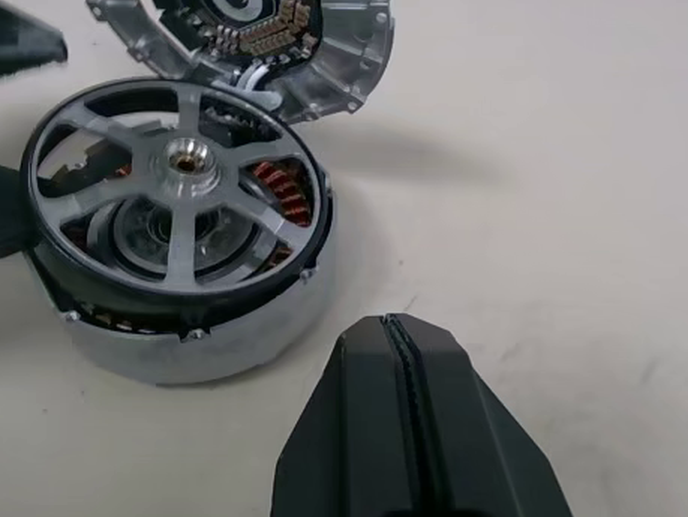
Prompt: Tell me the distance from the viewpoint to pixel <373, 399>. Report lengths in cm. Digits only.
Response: 6.9

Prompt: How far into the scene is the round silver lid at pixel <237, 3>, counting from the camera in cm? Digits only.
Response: 16.4

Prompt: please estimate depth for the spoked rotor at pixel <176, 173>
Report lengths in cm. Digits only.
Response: 15.6

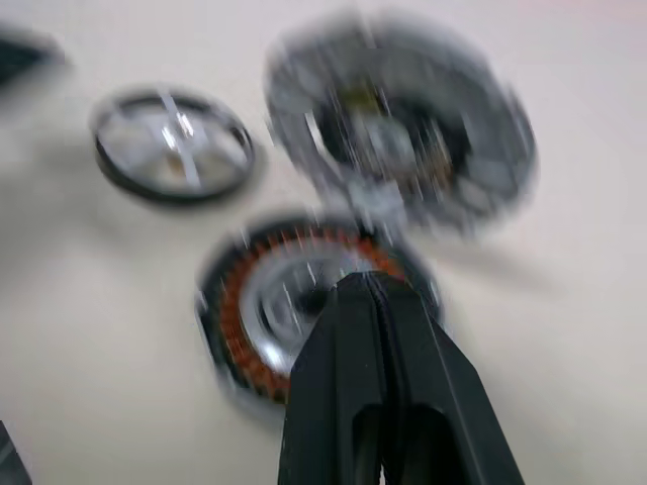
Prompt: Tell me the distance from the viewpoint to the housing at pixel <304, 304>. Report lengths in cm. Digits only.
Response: 15.8

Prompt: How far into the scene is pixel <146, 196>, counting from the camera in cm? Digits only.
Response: 19.8

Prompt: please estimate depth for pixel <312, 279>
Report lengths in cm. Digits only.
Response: 16.6

